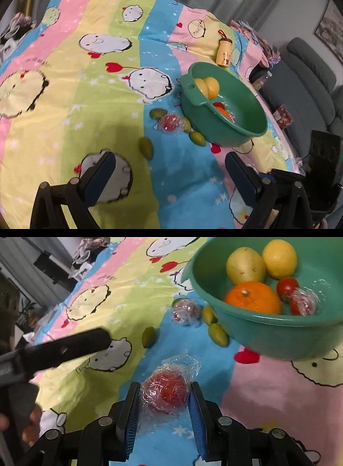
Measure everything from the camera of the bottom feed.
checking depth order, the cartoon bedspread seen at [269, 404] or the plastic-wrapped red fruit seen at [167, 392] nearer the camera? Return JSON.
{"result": "plastic-wrapped red fruit"}
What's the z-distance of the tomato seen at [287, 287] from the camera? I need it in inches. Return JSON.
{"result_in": 6.7}
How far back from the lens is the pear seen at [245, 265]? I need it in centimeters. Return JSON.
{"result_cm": 19.4}
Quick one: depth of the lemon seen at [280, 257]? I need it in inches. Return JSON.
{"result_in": 7.2}
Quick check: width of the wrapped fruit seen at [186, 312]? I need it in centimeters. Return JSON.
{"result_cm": 3.7}
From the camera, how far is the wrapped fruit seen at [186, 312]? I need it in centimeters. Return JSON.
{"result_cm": 21.6}
